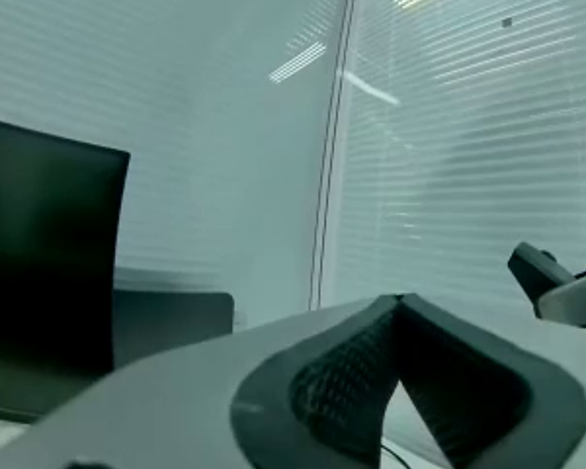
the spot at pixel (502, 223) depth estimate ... 39 centimeters
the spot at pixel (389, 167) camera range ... 59 centimeters
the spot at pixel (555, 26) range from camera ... 26 centimeters
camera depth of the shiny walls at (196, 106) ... 58 centimeters
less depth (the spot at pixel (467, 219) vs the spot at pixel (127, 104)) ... The spot at pixel (467, 219)
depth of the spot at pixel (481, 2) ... 36 centimeters
